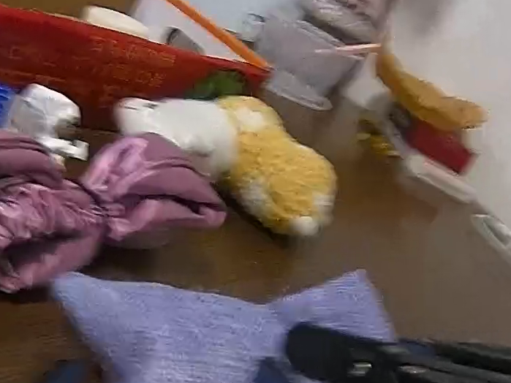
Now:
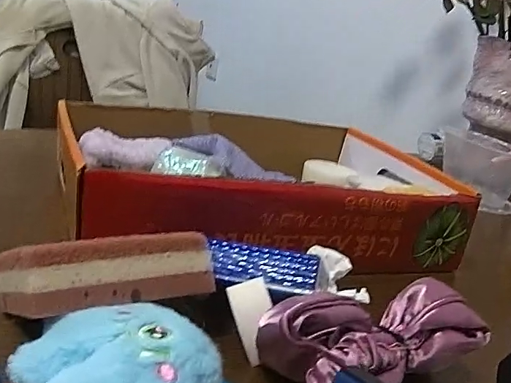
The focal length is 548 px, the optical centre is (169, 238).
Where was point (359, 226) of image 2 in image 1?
[108, 74]
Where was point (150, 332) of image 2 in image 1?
out of view
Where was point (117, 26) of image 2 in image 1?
out of view
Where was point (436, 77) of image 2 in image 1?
out of view
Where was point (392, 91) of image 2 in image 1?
out of view
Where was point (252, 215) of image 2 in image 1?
out of view
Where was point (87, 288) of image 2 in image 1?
out of view
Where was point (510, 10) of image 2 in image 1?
out of view
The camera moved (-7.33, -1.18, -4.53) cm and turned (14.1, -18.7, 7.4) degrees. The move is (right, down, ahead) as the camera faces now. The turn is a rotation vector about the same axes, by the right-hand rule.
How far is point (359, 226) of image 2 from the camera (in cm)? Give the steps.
Match in image 1: (108, 74)
Lens distortion: too large to triangulate
Depth ~ 37.6 cm
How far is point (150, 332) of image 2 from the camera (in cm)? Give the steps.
Match in image 1: out of view, so can't triangulate
Depth ~ 23.1 cm
